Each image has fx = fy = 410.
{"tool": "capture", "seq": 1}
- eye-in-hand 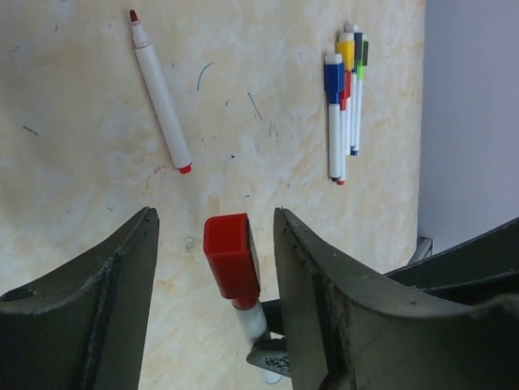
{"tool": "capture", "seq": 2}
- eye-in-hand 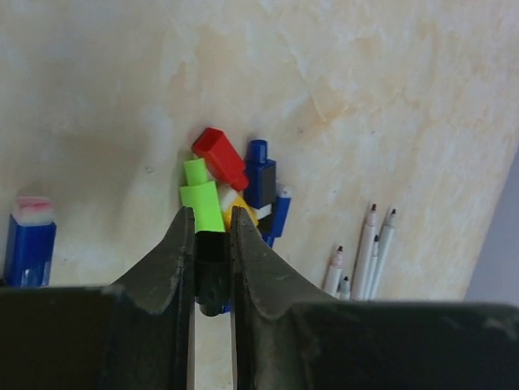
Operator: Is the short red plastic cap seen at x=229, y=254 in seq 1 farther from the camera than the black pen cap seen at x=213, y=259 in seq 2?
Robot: No
